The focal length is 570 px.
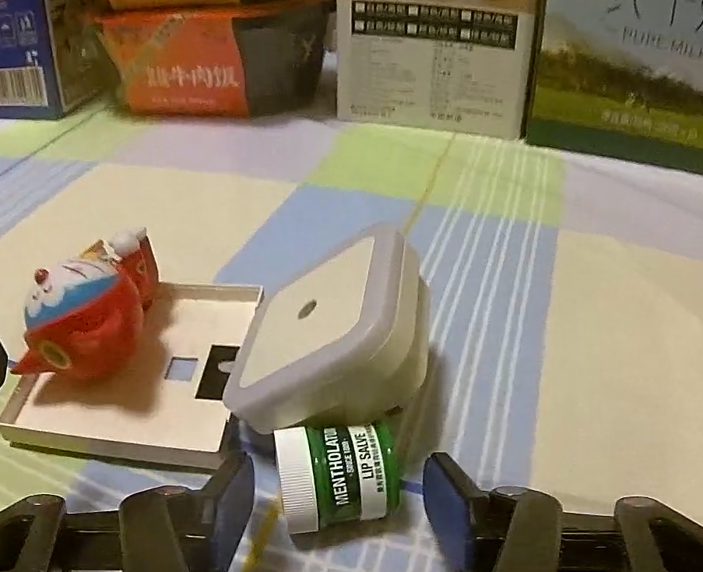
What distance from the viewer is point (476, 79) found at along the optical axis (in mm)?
369

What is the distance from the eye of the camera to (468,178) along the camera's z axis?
13.24 inches

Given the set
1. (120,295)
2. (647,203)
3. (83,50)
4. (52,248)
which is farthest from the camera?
(83,50)

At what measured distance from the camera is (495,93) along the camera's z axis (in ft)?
1.216

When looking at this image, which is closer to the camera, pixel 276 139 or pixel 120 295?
pixel 120 295

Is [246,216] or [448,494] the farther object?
[246,216]

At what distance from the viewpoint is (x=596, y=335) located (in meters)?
0.231

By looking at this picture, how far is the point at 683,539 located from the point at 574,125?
0.343 m

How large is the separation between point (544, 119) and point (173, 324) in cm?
27.6

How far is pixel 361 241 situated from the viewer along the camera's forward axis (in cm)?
19.3

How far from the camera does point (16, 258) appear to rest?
0.896ft

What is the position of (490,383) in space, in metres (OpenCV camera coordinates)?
(0.052, 0.035, 0.209)

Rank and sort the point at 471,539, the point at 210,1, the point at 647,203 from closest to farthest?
the point at 471,539, the point at 647,203, the point at 210,1

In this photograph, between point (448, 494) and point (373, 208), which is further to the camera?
point (373, 208)

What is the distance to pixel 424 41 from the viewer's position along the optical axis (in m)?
0.360

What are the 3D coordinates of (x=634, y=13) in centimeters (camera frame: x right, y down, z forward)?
(17.9, -17.5, 31.0)

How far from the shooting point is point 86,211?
0.310 meters

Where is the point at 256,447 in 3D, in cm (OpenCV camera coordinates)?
(-3.2, 5.4, 18.8)

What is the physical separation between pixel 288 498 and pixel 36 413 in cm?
10.9

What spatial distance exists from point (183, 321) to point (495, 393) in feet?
0.419

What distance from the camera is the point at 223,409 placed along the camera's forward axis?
0.195 metres

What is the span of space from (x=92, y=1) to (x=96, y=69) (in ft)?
0.300

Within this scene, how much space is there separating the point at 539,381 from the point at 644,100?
0.801 feet
